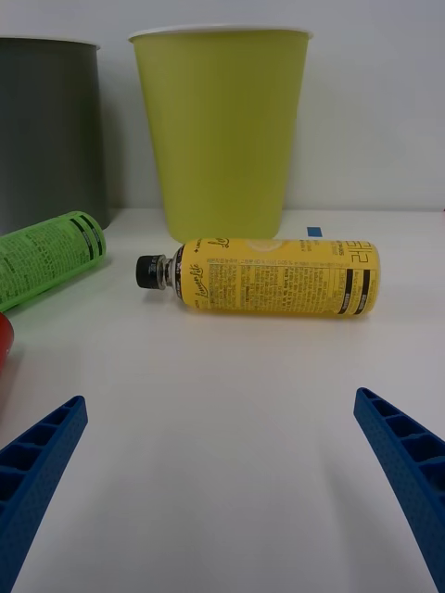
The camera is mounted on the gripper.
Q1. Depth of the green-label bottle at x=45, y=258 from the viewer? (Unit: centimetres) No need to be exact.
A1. roughly 34 centimetres

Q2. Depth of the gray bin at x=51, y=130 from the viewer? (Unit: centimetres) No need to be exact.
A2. roughly 42 centimetres

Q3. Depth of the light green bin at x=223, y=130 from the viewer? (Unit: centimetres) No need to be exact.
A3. roughly 38 centimetres

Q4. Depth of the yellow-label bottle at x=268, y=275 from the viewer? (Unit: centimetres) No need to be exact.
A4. roughly 30 centimetres

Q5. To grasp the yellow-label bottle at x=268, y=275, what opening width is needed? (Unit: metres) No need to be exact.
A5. roughly 0.07 metres

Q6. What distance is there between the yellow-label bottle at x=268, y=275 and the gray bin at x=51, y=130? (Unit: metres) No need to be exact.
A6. roughly 0.32 metres

